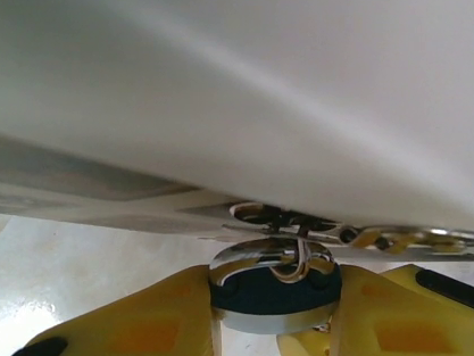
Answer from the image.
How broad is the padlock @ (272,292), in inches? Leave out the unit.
0.9
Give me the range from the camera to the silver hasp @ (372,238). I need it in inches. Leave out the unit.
3.6
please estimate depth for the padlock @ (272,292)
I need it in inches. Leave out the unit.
3.3
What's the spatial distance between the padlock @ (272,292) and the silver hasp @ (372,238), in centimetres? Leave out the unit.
2.3
